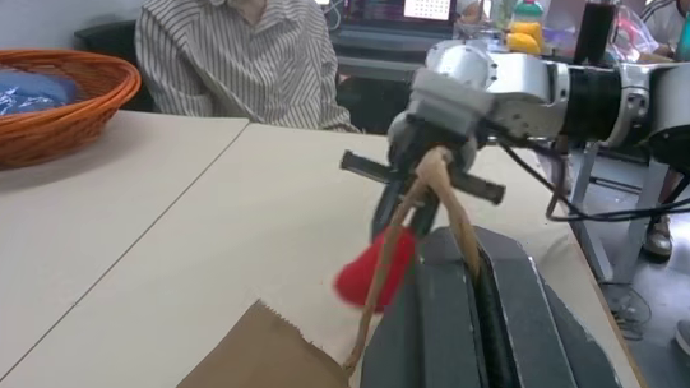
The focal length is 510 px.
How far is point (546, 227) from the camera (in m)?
0.527
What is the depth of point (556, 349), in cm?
6.4
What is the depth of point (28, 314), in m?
0.368
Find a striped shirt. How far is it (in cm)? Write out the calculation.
Pixel: (209, 63)
Opposite edges: (136, 31), (333, 53)
Size in the image = √((333 - 136)² + (53 - 31)²) = 198 px
Real size ≈ 36.2 cm
Distance = focal length × real size / size in the image = 510 × 36.2 / 198 = 93.2 cm
